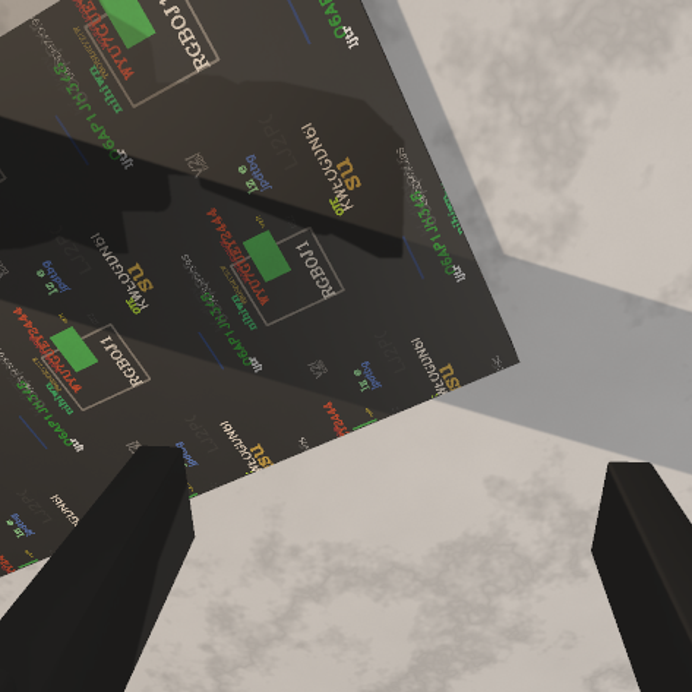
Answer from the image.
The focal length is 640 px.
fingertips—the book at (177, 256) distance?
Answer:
0.114 m
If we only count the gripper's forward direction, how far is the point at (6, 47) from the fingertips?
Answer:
0.093 m
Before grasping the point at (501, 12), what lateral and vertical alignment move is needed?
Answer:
Right 0.026 m, up 0.074 m
